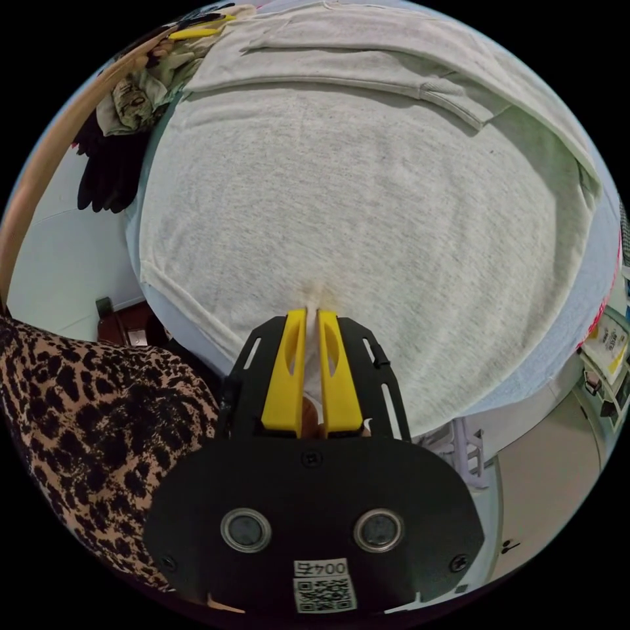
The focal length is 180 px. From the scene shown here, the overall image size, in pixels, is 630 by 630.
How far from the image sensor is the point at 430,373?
0.567 feet

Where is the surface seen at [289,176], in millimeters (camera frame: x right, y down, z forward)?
(-28, -153, 162)

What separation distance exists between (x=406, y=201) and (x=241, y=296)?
0.228 metres

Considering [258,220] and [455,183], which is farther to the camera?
[258,220]

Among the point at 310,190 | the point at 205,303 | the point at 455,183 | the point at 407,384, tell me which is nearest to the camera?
the point at 455,183

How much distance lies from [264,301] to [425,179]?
0.730 ft

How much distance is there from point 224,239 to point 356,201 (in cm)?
18.1

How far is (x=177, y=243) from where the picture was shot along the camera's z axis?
0.270 metres

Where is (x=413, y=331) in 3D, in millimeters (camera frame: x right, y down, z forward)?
(99, 13, 168)

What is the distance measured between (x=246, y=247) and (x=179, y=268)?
0.190 meters

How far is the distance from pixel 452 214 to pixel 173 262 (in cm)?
44.2

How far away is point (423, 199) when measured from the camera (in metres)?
0.124

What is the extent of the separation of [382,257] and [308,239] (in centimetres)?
7.7

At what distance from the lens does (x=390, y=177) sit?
0.420 ft

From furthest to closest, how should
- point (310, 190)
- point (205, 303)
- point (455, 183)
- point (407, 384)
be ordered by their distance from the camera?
point (205, 303) > point (407, 384) > point (310, 190) > point (455, 183)

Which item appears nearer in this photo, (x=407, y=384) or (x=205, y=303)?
(x=407, y=384)

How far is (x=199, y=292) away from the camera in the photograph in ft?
0.919

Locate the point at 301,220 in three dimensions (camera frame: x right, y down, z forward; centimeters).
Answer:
(-1.4, -10.3, 17.5)

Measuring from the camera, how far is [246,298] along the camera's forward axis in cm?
24.1

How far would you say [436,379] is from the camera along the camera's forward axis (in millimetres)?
172

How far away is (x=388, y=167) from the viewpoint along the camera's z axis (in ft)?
0.409

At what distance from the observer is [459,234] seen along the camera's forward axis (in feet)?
0.399

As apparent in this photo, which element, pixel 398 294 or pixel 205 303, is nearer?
pixel 398 294
